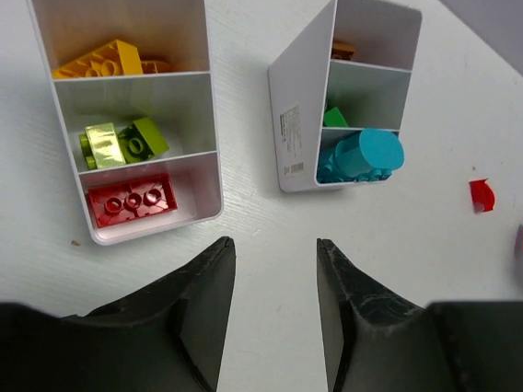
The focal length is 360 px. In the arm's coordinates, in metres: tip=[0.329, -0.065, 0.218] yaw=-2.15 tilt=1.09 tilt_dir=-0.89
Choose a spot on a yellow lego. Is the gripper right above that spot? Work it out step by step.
Yellow lego: at (117, 57)
Going straight down, the gripper lands at: (168, 249)
Offset right in the image ≈ -0.057 m
Offset up in the image ≈ 0.134 m
Image right, in the arm's axes = (cos(yaw), sin(yaw)) = (cos(-2.15), sin(-2.15)) = (-0.547, -0.837)
Image up, in the arm's axes = (-sin(yaw), cos(yaw)) = (0.837, -0.547)
Move = offset right * image right + offset up * image up = -0.057 * (-0.547, -0.837) + 0.134 * (0.837, -0.547) = (0.143, -0.026) m
New position = tip + move = (0.329, -0.065) + (0.143, -0.026) = (0.472, -0.091) m
Length of the move = sqrt(0.143^2 + (-0.026)^2) = 0.145 m
Lined up (within 0.02 m)? 0.145 >= 0.02, so no
